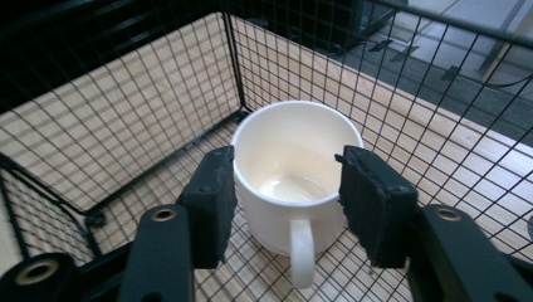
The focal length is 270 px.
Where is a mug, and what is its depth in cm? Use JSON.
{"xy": [289, 156], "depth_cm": 22.6}
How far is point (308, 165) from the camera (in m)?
0.23
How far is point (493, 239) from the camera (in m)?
0.21
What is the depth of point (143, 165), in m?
0.29
